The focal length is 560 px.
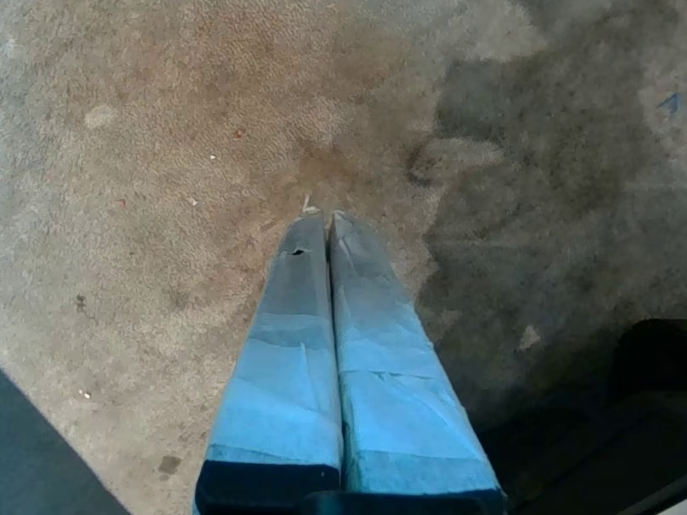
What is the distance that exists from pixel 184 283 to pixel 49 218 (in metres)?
0.133

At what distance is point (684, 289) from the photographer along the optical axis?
536mm

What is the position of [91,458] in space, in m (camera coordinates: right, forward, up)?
(-0.249, 0.520, -0.199)

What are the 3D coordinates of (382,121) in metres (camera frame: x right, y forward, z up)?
(0.031, 0.475, 0.114)

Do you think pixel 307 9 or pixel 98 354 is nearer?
pixel 307 9

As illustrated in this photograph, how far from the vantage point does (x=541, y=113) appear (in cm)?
48.7

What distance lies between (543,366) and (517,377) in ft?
0.084

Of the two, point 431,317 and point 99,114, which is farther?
point 431,317

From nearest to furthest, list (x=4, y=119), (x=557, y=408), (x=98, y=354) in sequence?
1. (x=4, y=119)
2. (x=98, y=354)
3. (x=557, y=408)

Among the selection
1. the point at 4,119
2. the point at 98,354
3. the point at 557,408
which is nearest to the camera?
the point at 4,119

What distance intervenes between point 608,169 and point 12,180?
517 millimetres

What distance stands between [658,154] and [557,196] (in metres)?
0.089

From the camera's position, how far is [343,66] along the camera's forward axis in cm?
46.1

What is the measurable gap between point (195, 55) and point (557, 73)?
0.299 meters

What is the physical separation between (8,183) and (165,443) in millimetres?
284

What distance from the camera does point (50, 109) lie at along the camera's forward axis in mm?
443

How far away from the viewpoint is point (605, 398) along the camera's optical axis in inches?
21.62

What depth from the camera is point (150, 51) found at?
44.2cm

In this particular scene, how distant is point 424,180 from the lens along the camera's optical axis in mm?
490

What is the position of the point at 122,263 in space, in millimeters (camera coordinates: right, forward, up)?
(-200, 479, -6)

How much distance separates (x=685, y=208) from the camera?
20.43 inches

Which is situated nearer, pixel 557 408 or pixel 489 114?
pixel 489 114

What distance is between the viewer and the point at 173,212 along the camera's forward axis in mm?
473
